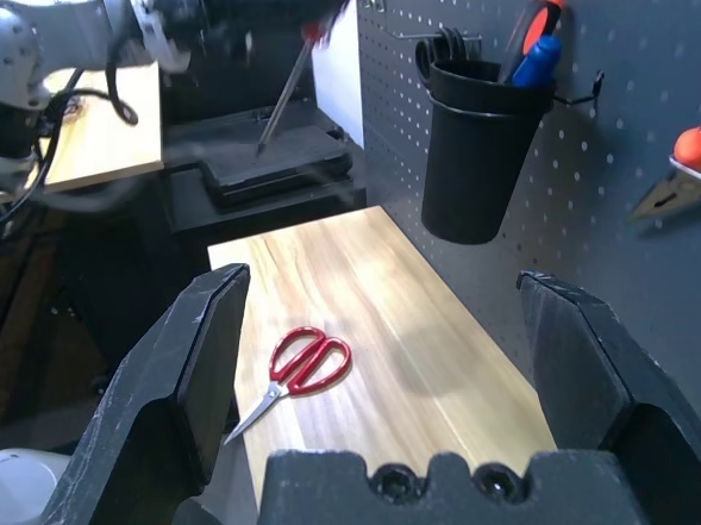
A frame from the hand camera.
When you look at this photo, can you tell me which of the two, the surface at <435, 343> or the surface at <533, 123>, is positioned farther away from the camera that took it? The surface at <435, 343>.
Less than 60 cm from the camera: is that where the surface at <44, 425> is? Answer yes or no. No.
Figure out whether the surface at <157, 187> or the surface at <477, 129> is nearer the camera. The surface at <477, 129>.
Which sits closer to the camera, the surface at <680, 106> or the surface at <244, 256>, in this frame? The surface at <680, 106>.
Not the pixel distance, the real one: how far is the surface at <244, 256> from the surface at <680, 106>? 56.6 cm.
